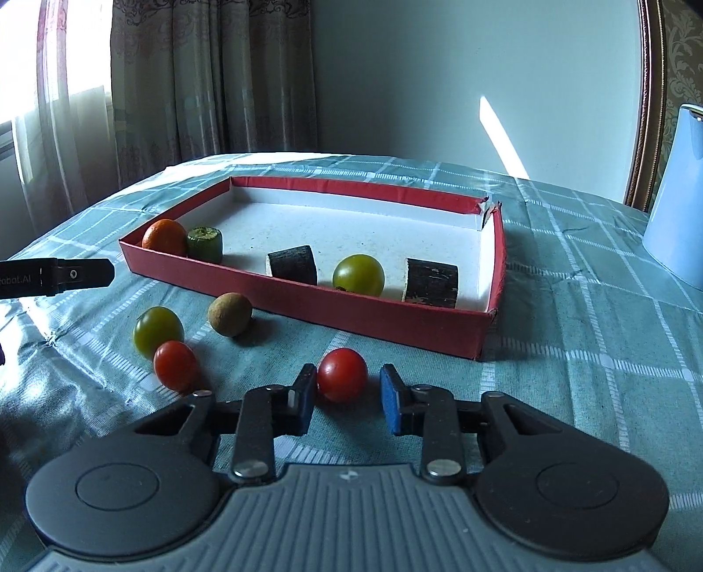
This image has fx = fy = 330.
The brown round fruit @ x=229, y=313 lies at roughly 0.185 m from the camera.
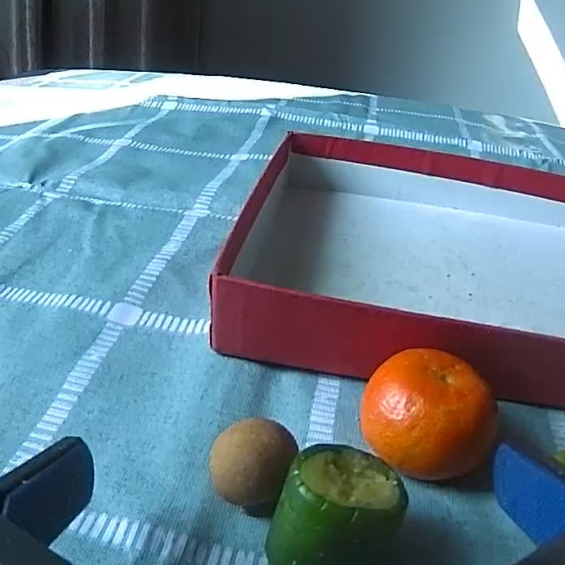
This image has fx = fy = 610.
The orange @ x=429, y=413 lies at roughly 0.170 m from the camera.
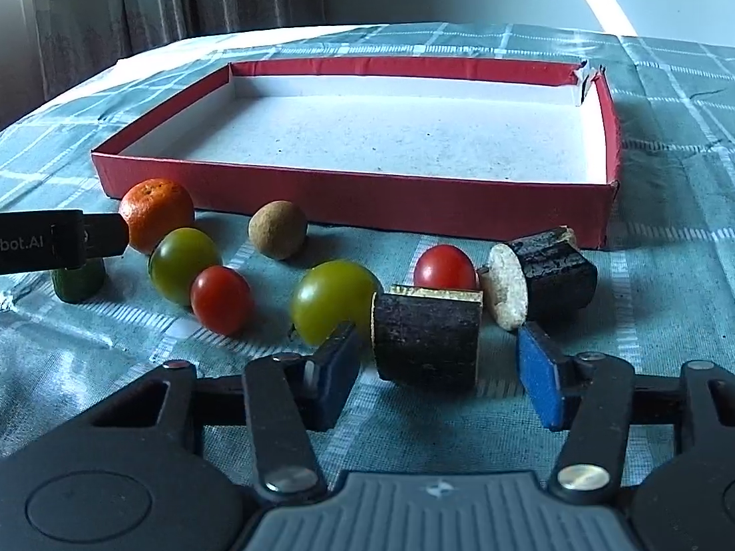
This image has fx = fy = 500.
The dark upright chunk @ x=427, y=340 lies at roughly 0.148 m from the camera.
